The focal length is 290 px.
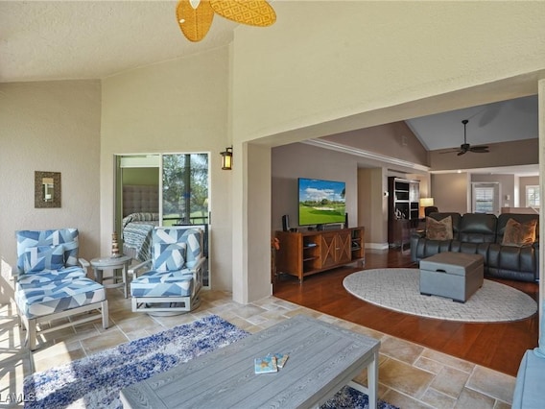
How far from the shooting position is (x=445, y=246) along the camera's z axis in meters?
5.52

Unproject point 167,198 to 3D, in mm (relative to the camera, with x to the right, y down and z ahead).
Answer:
(-1623, -97, 4464)

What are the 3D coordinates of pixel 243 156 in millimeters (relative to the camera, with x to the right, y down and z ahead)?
(-383, -636, 3775)

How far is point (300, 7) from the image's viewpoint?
311cm

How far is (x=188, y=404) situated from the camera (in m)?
1.30

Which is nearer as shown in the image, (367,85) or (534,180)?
(367,85)

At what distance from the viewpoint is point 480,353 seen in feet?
8.17

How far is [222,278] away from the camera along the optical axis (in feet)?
14.5

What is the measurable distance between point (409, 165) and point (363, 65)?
7.03 m

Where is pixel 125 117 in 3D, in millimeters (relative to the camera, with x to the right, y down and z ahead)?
(-2226, -1314, 4375)

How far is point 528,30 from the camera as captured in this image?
69.9 inches

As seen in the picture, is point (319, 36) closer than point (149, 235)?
Yes

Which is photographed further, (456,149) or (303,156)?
(456,149)

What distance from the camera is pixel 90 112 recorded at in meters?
4.29

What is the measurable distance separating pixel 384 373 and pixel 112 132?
459 centimetres

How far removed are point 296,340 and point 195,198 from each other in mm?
3115

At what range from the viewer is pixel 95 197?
4.33 m

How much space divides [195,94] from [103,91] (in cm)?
138

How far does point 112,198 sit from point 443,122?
851cm

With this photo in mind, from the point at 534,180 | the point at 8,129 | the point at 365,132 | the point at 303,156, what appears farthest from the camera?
the point at 534,180

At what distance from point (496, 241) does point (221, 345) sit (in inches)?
217

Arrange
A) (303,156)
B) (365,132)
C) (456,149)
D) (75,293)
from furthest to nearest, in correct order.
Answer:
(456,149)
(365,132)
(303,156)
(75,293)

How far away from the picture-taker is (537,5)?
174 cm
